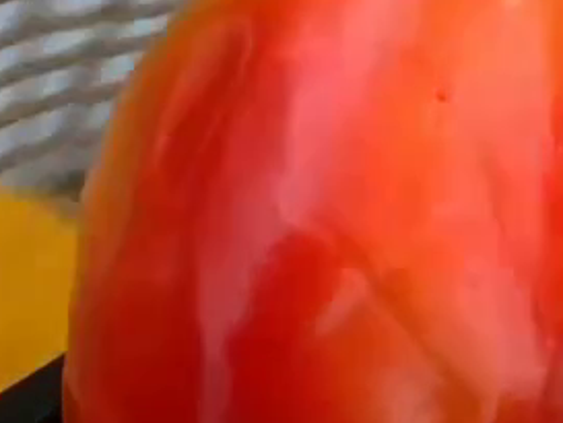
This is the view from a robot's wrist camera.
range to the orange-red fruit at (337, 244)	0.063 meters.
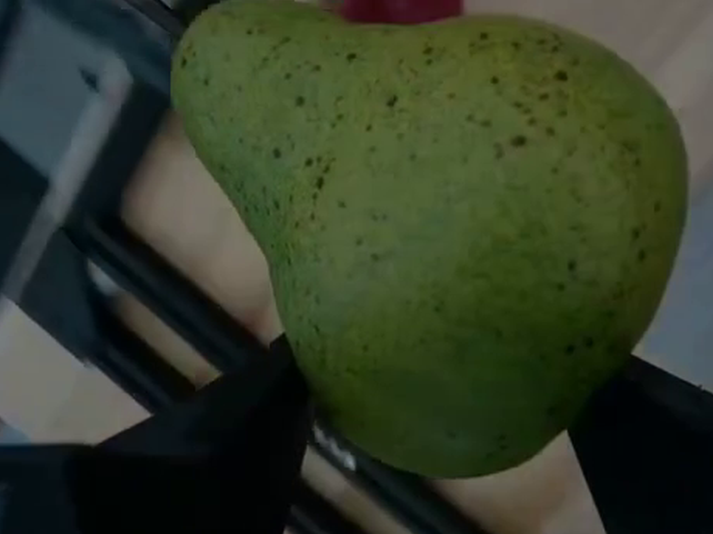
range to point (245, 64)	0.100 meters.
